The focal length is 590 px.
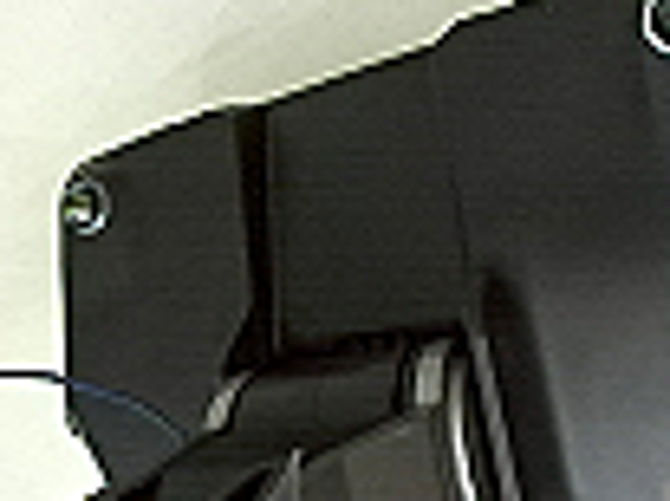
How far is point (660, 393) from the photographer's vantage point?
359 mm

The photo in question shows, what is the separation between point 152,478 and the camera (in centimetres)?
31.7

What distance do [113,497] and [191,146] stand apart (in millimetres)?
346

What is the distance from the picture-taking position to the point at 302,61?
2.671 ft

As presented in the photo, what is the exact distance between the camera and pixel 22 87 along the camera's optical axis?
103.7 cm

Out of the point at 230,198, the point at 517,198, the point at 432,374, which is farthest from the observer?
the point at 230,198

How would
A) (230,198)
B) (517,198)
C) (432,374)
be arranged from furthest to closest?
1. (230,198)
2. (517,198)
3. (432,374)

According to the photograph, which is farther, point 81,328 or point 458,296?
point 81,328

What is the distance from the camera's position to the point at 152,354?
21.86 inches

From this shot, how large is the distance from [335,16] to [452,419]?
0.621 meters

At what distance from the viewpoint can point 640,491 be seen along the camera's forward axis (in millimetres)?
358

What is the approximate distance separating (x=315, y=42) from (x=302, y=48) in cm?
2.1

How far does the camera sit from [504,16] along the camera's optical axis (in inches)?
16.47

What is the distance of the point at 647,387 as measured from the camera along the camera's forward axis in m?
0.362

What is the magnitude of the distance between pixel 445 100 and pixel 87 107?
2.397ft

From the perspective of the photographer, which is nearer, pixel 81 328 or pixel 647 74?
pixel 647 74

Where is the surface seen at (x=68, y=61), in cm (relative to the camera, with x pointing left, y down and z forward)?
(42.7, -30.7, 99.3)

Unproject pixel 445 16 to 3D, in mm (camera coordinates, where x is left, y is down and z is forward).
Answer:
(-141, -298, 728)

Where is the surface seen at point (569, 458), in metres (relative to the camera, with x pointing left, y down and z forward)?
(-0.152, 0.136, 0.372)

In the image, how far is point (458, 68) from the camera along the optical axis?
1.413 ft

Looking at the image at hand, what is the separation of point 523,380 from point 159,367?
12.83 inches

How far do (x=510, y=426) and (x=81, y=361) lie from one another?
0.419m

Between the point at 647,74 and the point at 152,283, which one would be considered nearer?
the point at 647,74
